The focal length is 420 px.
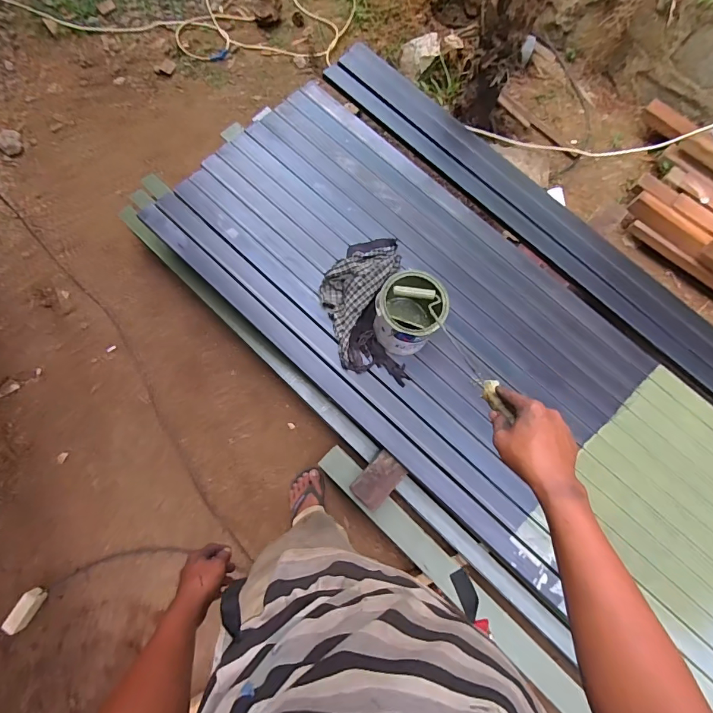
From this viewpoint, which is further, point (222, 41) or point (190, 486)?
point (222, 41)

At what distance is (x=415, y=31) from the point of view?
1.780 metres

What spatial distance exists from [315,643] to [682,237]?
1719mm

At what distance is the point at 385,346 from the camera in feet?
3.745

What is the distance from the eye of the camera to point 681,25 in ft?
4.766

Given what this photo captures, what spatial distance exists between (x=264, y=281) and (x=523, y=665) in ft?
3.997

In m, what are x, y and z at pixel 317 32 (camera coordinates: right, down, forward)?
(-0.166, -1.384, 1.790)

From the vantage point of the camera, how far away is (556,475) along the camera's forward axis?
45.2cm

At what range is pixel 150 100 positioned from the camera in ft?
5.482

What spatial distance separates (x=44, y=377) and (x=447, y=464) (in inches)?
51.41

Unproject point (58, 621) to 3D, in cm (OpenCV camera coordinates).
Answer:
(-84.8, 75.5, 119.1)

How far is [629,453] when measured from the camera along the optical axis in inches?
45.08

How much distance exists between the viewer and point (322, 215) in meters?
1.258

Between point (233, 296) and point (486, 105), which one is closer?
point (233, 296)

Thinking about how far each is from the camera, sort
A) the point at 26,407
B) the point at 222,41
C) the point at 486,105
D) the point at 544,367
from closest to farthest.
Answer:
the point at 544,367 < the point at 26,407 < the point at 486,105 < the point at 222,41

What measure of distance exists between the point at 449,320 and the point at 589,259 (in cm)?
48.5

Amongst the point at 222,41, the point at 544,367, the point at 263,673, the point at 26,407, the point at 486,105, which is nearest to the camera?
the point at 263,673

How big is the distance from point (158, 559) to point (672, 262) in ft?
6.780

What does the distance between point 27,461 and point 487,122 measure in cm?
195.9

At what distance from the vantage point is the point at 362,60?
1.435m

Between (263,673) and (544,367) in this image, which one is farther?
(544,367)

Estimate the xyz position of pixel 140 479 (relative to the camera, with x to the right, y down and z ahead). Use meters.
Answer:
(-0.679, 0.386, 1.315)

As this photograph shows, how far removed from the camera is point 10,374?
4.445ft
